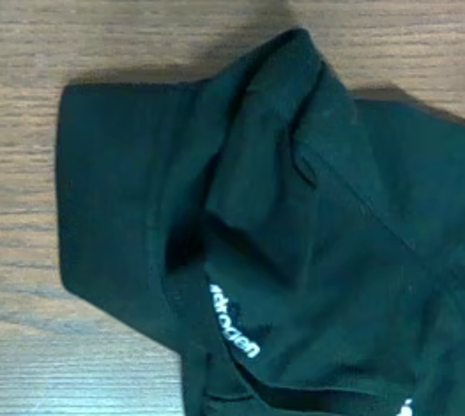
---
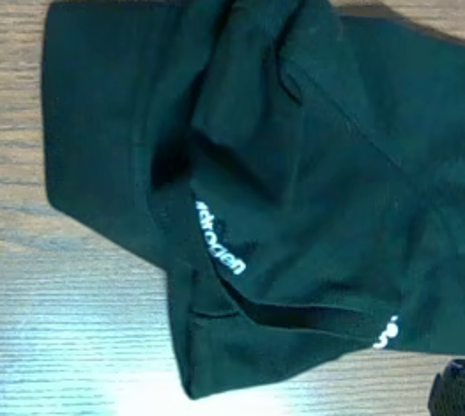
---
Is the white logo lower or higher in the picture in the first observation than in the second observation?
Lower.
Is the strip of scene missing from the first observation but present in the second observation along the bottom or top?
Bottom.
